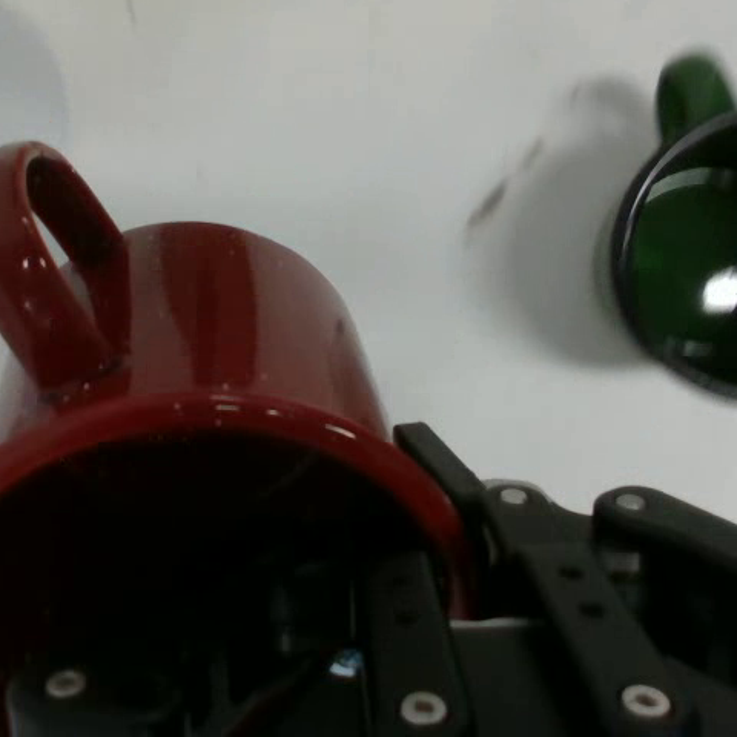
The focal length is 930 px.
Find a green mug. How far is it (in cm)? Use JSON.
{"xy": [682, 278], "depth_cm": 34.6}
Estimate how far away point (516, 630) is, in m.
0.12
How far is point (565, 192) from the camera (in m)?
0.35
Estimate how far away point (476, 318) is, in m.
0.36
